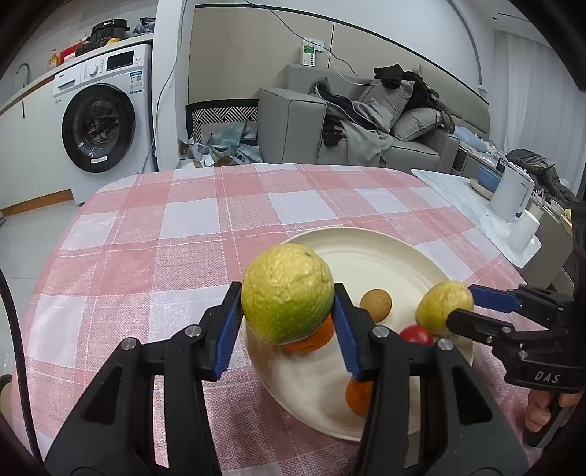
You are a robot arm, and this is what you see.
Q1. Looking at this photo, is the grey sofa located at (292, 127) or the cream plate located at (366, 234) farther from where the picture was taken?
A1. The grey sofa is further away.

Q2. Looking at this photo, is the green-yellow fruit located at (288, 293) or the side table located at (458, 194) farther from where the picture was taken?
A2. The side table is further away.

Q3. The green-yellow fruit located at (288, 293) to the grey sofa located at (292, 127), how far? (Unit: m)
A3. Approximately 1.233 meters.

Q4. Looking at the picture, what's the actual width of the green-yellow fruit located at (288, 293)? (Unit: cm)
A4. 4.8 centimeters, roughly.

